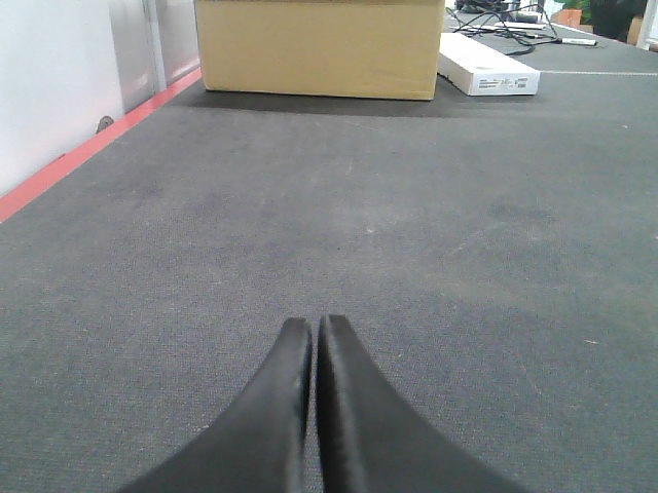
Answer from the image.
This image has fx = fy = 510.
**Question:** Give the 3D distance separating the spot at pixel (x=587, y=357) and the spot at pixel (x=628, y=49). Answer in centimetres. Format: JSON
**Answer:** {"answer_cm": 158.2}

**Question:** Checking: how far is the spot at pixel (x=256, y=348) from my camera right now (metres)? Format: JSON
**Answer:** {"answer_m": 0.353}

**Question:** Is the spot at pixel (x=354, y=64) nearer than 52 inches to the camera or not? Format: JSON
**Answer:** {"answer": true}

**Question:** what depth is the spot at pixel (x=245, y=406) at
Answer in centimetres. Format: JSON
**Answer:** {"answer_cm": 8.0}

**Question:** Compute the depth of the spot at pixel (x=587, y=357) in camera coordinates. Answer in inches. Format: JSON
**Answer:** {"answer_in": 13.7}

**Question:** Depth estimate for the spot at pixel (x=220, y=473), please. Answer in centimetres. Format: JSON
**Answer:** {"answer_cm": 6.0}

